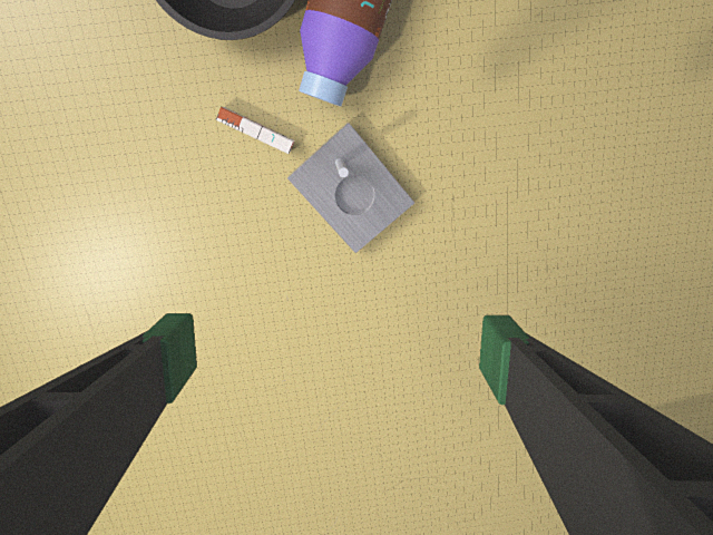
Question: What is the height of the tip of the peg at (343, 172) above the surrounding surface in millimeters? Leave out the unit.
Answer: 59

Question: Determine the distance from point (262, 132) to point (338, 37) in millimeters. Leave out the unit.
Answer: 84

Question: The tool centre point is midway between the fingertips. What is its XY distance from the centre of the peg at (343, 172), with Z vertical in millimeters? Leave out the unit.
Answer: 39

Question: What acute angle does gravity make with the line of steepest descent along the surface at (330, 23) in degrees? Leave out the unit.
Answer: 73

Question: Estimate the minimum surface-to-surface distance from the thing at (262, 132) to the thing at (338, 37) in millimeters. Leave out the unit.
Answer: 32

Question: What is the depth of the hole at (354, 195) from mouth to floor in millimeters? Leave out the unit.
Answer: 8

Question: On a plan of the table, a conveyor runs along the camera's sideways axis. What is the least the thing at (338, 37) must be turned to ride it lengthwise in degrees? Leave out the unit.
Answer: 71

